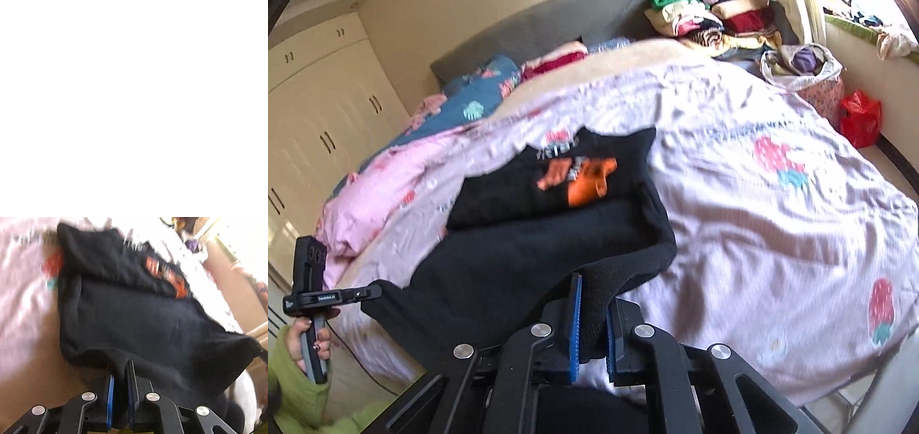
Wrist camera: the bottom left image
the black garment @ (135, 322) vs the point at (170, 223) closest: black garment @ (135, 322)
the black garment @ (135, 322) / the point at (107, 263) distance (inches): 4.9
which farther the point at (152, 346) or the point at (177, 254): point at (177, 254)
the point at (240, 321) distance from viewpoint (inches): 61.5
sensor-to-point at (79, 226) distance (inches): 13.6
the point at (107, 263) depth (from camera) (inches): 11.1
